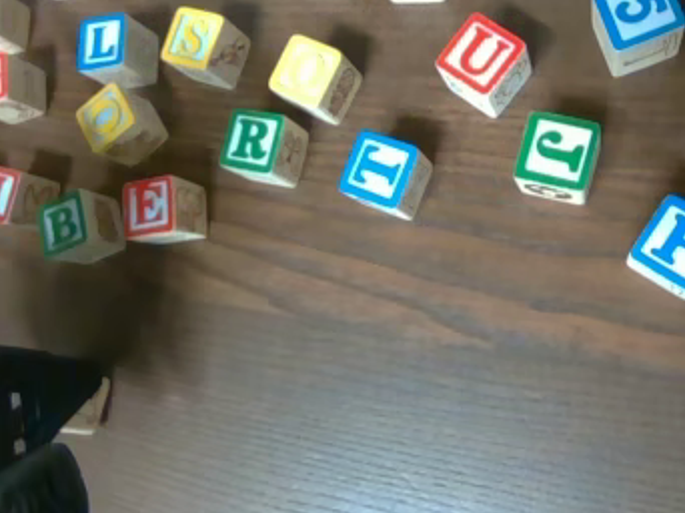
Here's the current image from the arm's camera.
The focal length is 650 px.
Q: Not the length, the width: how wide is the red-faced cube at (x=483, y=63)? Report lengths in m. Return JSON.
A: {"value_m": 0.037}
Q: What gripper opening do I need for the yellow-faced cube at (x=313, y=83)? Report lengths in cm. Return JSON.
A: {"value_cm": 3.9}
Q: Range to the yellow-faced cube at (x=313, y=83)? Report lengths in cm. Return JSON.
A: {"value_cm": 31.0}
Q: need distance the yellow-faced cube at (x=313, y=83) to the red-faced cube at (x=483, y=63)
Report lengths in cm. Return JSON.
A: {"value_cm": 8.1}
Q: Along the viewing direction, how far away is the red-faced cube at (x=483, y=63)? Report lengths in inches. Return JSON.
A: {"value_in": 11.2}
